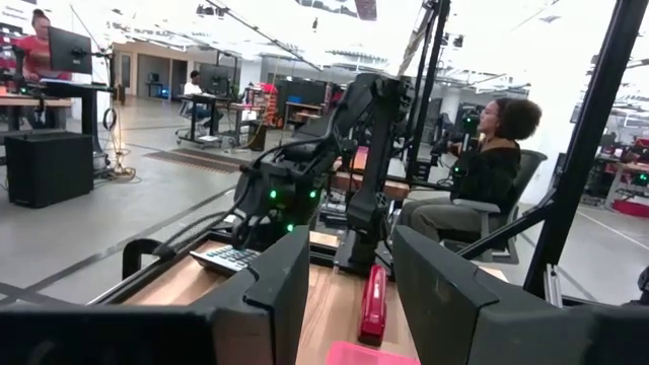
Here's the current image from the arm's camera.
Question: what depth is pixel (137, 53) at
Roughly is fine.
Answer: 220 inches

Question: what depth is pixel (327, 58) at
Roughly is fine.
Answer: 204 inches

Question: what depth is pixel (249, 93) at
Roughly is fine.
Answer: 219 inches

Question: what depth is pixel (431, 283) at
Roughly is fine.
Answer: 3 inches

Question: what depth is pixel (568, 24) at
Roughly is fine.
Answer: 157 inches

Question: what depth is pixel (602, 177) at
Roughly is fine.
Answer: 197 inches

